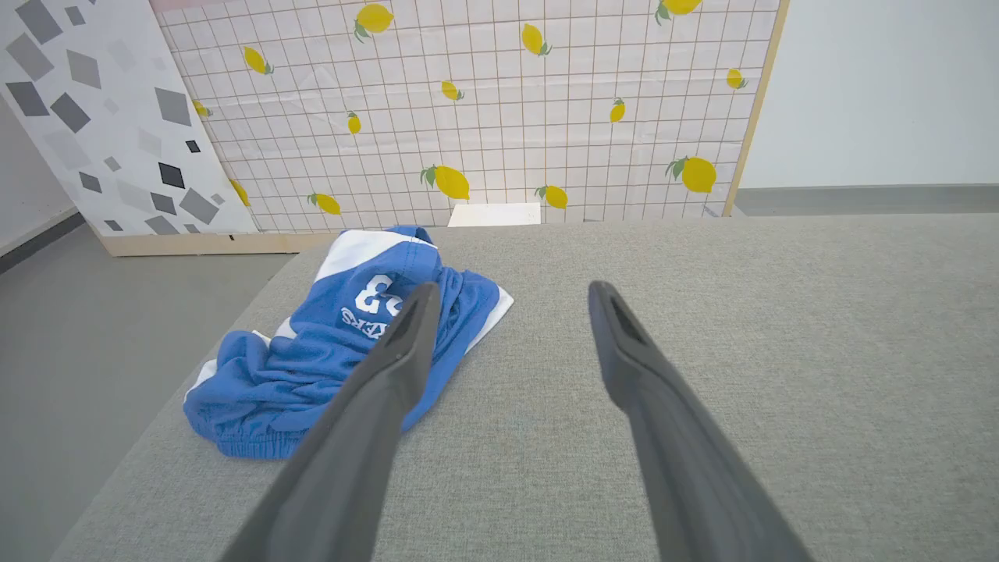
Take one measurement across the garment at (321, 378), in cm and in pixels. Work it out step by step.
Physical span ≈ 17.1 cm
Endpoints: (260, 457), (431, 241)
Span in pixels = sqrt((431 - 260)^2 + (457 - 241)^2) = 275 px
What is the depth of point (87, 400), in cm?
74.3
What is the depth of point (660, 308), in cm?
30.3
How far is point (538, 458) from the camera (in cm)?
21.7
